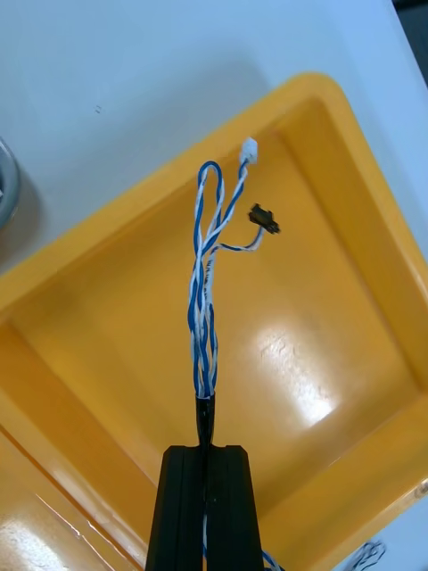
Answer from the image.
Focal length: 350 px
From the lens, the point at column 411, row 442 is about 33 cm away.
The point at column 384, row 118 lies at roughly 31 cm from the camera.
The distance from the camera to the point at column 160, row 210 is 28 cm.
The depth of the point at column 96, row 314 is 28 cm.
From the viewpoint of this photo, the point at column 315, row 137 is 26 cm away.
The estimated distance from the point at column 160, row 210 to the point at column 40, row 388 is 16 cm.
